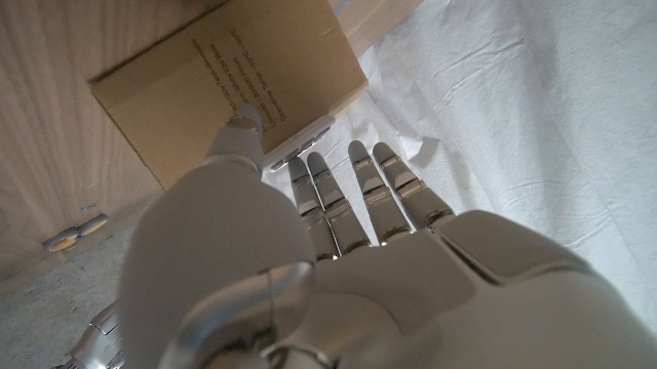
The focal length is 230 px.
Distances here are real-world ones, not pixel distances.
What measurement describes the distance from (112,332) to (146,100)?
432 millimetres

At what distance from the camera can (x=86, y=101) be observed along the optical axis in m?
0.151

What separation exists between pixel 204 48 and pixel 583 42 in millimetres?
533

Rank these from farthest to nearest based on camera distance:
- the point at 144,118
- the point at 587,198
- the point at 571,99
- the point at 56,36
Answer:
the point at 587,198
the point at 571,99
the point at 144,118
the point at 56,36

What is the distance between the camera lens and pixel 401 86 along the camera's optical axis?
51.5 centimetres

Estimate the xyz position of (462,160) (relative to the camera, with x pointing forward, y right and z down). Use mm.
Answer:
(509, 307, -64)

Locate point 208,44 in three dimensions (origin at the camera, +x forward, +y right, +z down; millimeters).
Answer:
(139, -70, -82)

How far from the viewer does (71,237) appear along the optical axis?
0.389 m

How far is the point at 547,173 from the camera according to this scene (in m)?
0.454

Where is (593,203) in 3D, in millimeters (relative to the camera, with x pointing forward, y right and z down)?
(429, 506, 21)

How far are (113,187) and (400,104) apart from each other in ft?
1.814

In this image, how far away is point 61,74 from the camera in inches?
4.79

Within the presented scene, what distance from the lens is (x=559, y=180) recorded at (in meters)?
0.445

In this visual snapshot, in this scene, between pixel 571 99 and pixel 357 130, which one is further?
pixel 357 130

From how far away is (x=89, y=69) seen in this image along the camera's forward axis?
12.8cm

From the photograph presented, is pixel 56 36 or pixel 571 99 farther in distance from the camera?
pixel 571 99

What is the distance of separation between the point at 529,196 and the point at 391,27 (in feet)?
1.435

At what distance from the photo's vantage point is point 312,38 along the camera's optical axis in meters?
0.145

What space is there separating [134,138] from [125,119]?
11mm

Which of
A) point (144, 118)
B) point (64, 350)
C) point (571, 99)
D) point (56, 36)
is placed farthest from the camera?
point (64, 350)

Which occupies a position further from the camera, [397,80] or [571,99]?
[397,80]

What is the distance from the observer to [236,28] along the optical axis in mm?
139

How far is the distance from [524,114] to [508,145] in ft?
0.195
